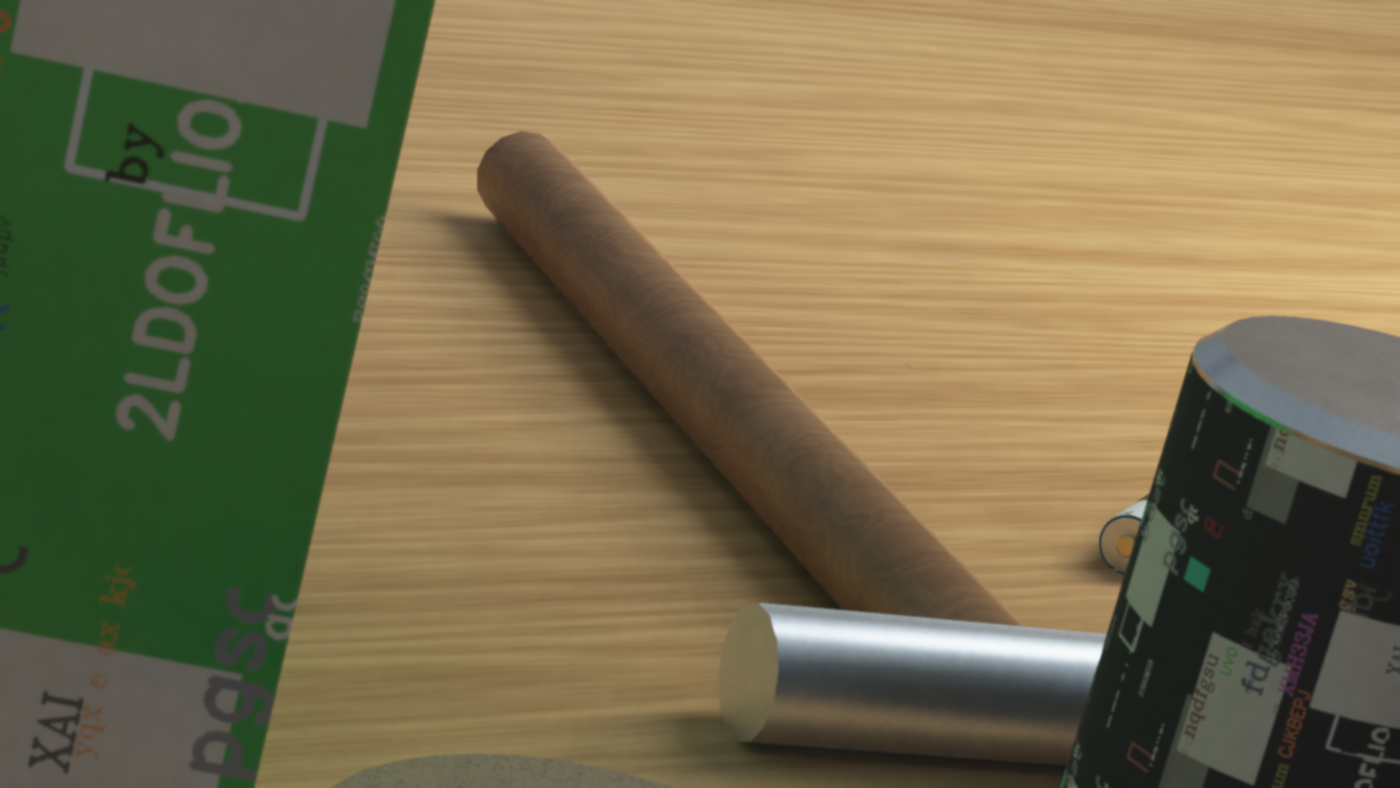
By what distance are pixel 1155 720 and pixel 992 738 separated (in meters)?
0.082

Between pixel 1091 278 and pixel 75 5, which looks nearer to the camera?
pixel 75 5

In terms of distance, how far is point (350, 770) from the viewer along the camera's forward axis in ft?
2.213

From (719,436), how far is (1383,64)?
0.760 metres

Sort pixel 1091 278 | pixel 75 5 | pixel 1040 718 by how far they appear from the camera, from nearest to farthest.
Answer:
pixel 75 5 < pixel 1040 718 < pixel 1091 278

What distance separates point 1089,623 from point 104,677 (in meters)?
0.311

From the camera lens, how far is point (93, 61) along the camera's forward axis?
1.812 feet

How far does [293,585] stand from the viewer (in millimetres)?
582

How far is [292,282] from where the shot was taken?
1.857 feet

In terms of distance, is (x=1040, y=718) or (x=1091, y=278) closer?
(x=1040, y=718)

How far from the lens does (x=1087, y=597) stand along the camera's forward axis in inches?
33.68

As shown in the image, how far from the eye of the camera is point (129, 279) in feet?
1.849

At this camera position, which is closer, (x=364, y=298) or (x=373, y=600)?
(x=364, y=298)

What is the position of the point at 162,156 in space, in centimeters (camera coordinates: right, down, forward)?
(-7.8, -3.5, 55.8)

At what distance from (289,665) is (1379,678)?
7.99 inches

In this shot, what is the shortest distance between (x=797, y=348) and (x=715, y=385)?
116 millimetres

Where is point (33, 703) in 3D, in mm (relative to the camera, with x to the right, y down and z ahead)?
(-102, 47, 585)

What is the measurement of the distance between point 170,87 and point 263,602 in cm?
8.2

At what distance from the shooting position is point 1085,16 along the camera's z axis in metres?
1.490

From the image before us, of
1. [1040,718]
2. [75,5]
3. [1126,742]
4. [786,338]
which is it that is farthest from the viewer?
[786,338]

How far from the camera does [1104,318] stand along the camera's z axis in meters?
1.080

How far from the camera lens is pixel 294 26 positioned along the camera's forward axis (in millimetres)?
553

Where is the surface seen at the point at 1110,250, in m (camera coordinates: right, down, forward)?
(0.124, -0.043, 1.155)
